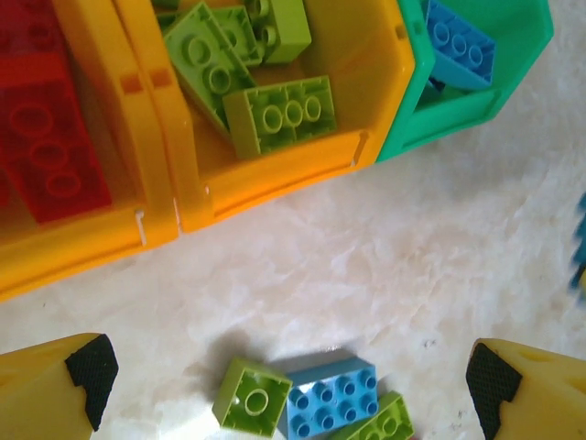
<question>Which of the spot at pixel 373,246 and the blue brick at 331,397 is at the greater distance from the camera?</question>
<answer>the spot at pixel 373,246</answer>
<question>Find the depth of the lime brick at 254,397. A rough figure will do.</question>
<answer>8 in</answer>
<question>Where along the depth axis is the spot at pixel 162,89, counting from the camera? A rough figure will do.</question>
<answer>5 in</answer>
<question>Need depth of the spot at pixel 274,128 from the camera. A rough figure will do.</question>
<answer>7 in</answer>
